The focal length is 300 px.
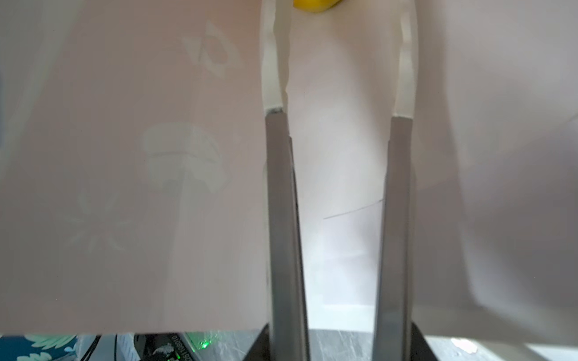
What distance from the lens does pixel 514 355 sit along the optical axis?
136mm

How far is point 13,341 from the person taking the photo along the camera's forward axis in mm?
591

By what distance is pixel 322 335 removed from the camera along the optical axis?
0.758 ft

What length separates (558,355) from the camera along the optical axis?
0.12m

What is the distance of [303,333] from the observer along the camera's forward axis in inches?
3.24
